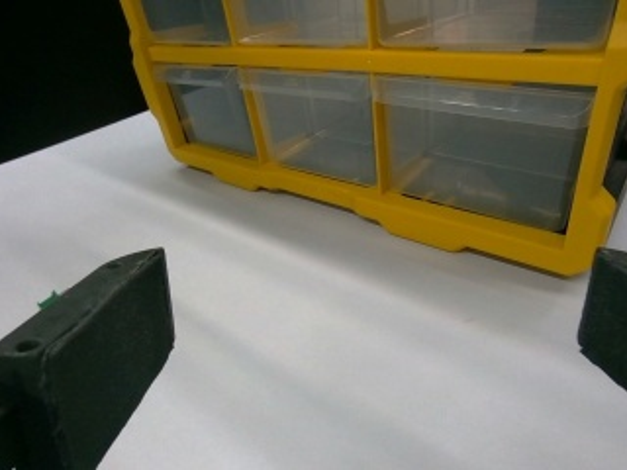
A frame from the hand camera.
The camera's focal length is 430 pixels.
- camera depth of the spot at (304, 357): 215 millimeters
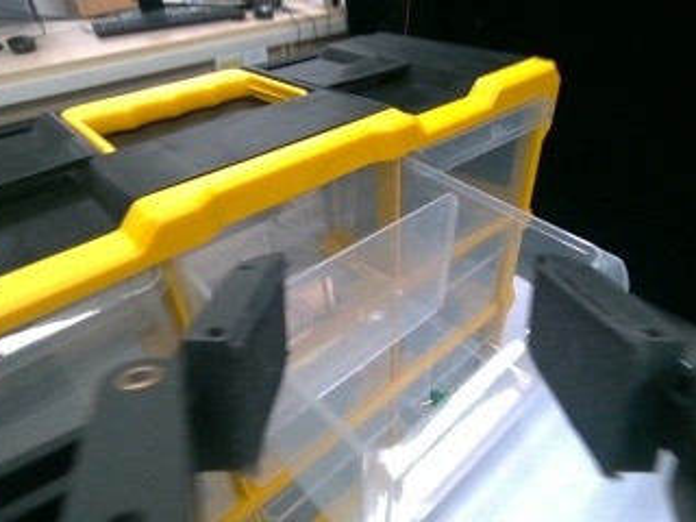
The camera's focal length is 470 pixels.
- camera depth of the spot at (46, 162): 197 millimeters
